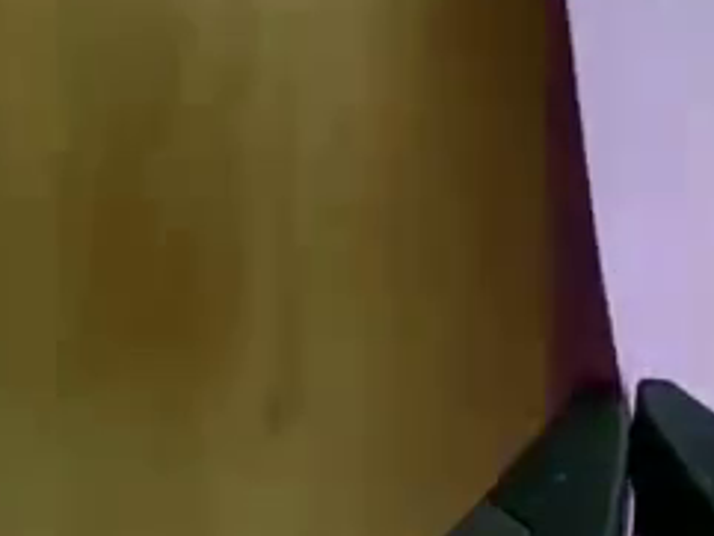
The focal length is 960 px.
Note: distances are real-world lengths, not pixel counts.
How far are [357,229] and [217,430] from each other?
3.0 cm

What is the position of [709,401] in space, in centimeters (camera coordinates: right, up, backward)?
(6.0, -2.3, -15.7)

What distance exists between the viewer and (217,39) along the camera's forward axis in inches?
4.31

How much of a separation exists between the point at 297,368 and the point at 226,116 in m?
0.03

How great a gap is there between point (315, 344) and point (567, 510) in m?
0.06

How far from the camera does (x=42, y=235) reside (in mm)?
109

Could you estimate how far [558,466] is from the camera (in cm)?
7.8

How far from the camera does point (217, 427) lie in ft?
0.40

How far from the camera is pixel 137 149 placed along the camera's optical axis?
0.11 meters

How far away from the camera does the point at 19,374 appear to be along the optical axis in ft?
0.37

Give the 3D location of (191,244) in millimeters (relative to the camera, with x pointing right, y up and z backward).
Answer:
(-18, 3, -115)

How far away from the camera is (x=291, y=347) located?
12.2cm

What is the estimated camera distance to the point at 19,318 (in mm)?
110

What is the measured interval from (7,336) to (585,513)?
0.223ft

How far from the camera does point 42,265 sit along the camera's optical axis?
0.11m

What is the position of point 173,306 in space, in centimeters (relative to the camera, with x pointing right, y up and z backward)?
(-2.0, -0.4, -11.6)
